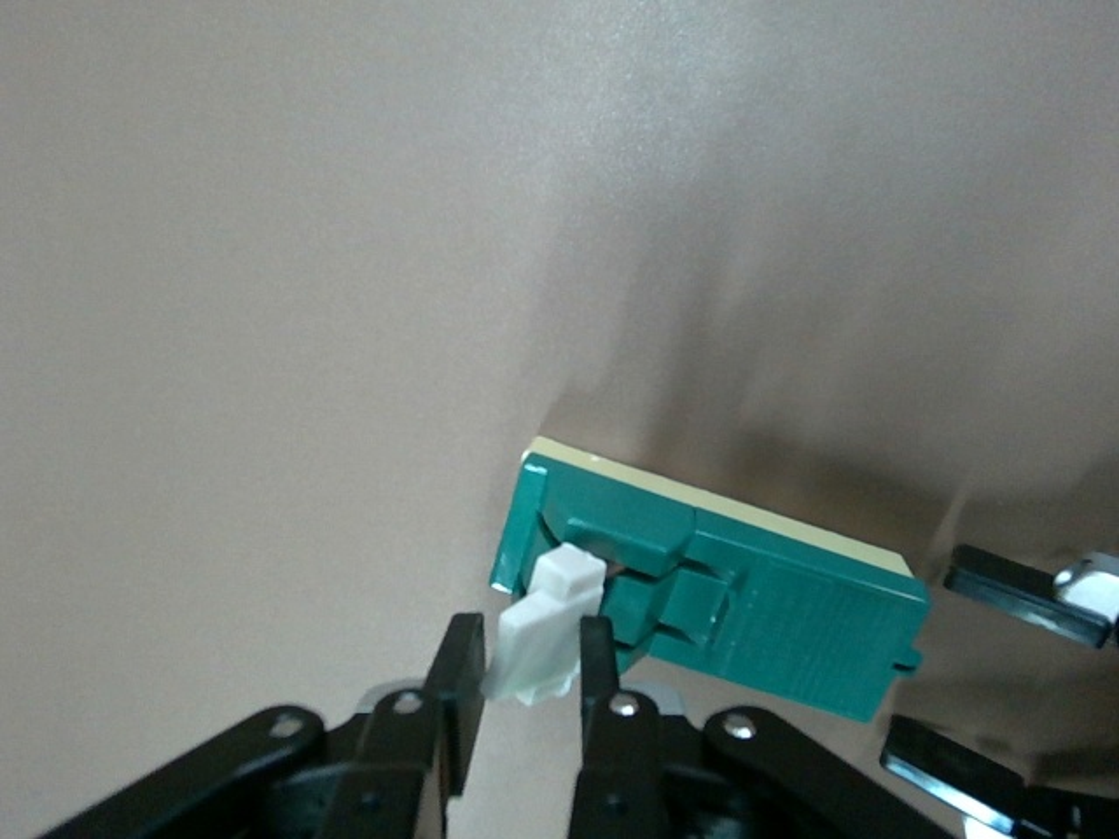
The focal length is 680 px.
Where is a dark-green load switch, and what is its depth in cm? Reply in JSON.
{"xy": [747, 595], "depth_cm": 18.4}
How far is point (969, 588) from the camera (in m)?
0.18
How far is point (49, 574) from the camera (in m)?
0.27
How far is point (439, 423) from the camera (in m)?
0.22
